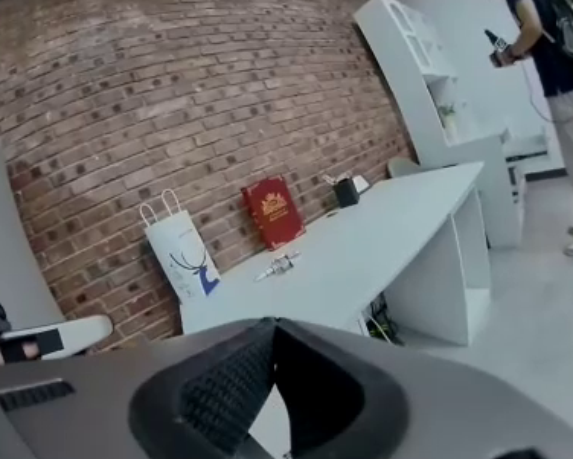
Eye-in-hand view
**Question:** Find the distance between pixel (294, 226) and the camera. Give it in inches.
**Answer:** 36.0 in.

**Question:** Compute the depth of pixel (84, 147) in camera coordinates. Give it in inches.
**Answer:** 24.0 in.

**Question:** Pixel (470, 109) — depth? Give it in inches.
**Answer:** 66.1 in.

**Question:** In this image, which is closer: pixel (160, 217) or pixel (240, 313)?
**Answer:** Pixel (240, 313).

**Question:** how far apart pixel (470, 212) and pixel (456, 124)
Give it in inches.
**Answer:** 44.1 in.

